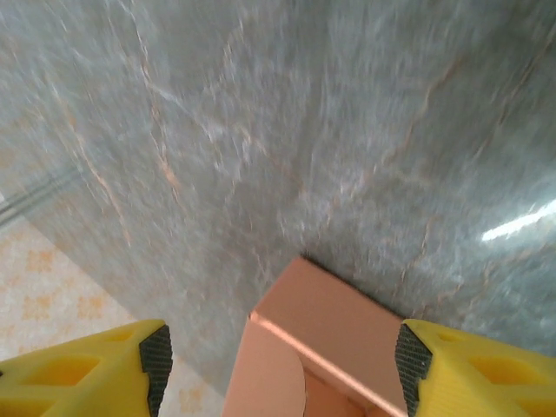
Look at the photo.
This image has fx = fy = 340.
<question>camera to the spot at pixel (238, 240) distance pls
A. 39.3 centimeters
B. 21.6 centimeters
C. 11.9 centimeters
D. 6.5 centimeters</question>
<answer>B.</answer>
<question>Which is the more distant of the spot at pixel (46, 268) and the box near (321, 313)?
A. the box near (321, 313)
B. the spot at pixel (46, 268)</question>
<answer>B.</answer>
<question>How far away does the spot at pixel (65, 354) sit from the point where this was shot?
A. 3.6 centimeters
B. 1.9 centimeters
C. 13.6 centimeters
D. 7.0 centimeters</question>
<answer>D.</answer>
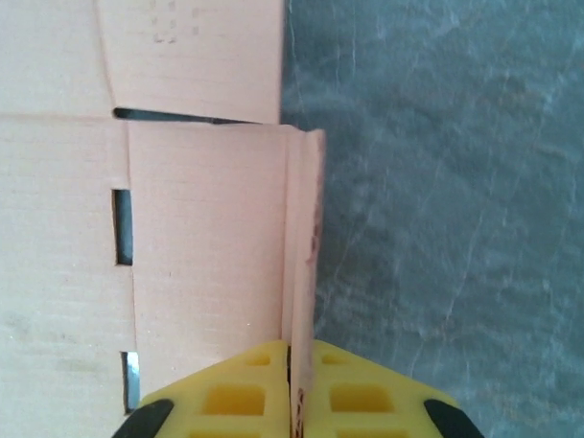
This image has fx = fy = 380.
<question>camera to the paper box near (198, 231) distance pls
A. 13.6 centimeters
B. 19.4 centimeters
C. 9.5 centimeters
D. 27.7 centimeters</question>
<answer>C.</answer>
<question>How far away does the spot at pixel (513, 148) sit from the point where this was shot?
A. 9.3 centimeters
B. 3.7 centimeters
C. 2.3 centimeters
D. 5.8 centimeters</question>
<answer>A.</answer>
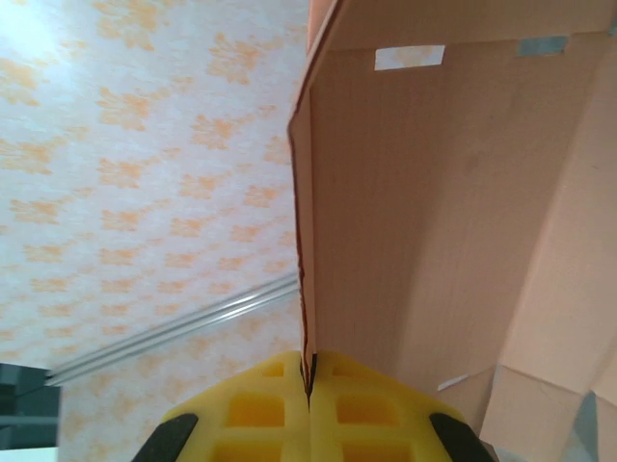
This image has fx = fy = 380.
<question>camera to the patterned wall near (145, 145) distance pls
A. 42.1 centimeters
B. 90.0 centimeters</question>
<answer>A.</answer>
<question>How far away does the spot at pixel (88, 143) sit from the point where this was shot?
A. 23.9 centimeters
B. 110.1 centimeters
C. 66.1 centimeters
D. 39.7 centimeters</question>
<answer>D.</answer>
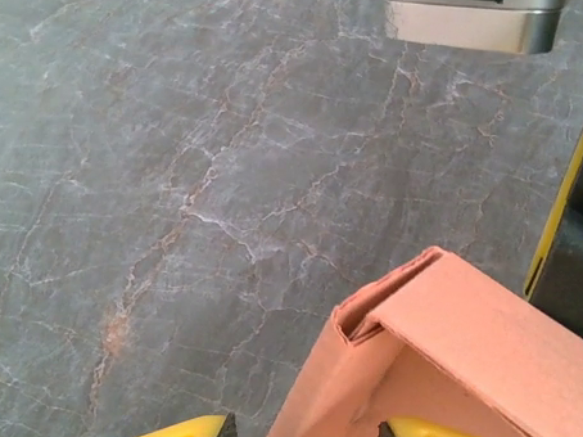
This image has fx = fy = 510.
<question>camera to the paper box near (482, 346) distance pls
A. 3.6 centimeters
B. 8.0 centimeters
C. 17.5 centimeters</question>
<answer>B.</answer>
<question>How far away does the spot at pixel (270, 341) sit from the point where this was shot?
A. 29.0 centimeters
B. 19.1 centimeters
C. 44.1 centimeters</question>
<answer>B.</answer>
